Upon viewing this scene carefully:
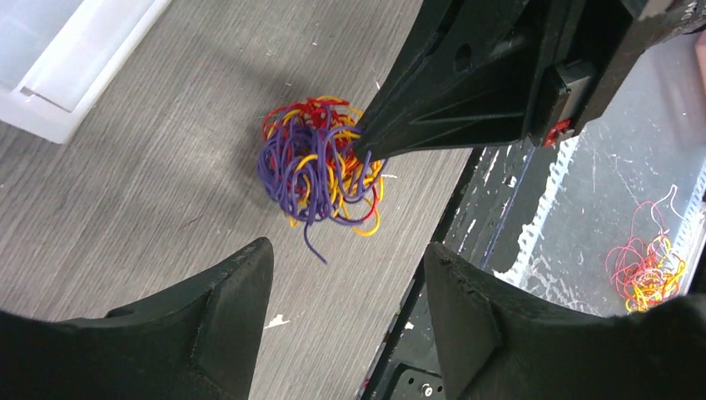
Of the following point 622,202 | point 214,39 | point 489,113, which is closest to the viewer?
point 489,113

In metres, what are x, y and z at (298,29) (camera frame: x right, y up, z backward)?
(-0.036, 0.116, -0.241)

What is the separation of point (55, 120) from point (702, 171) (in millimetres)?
835

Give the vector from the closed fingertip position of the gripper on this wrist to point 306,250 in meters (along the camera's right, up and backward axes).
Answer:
(-0.031, -0.018, -0.116)

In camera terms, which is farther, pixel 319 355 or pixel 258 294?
pixel 319 355

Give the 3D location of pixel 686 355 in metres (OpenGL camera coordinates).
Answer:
(0.034, -0.015, -0.036)

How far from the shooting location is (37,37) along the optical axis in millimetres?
177

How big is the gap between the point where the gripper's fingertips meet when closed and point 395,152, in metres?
0.059

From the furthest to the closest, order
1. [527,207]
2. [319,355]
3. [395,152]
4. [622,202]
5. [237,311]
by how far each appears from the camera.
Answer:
[622,202] > [527,207] > [319,355] > [395,152] > [237,311]

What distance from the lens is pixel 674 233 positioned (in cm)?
56.6

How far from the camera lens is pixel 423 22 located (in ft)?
0.454

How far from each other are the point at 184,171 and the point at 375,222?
0.145m

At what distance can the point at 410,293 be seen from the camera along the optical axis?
1.050ft

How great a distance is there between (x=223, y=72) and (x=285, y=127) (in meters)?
0.059

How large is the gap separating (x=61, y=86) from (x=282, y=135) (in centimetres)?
10.0

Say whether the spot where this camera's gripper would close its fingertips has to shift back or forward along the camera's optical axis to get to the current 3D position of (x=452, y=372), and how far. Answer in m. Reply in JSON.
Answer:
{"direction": "back", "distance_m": 0.043}

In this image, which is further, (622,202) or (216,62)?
(622,202)

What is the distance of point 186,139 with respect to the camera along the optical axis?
0.217 metres

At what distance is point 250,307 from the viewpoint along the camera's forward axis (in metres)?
0.116

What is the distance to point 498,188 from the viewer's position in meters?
0.357

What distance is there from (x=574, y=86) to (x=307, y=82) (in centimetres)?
17.1

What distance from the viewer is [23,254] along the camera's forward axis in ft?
0.611

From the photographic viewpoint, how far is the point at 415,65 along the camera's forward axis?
0.475 ft

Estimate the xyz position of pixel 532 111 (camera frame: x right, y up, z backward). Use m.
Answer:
(0.073, 0.037, -0.145)

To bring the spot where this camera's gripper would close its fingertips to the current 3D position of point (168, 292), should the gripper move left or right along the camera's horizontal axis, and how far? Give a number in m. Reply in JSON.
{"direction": "left", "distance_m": 0.043}

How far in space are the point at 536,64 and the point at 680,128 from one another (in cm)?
60.4

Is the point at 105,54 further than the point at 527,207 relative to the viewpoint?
No
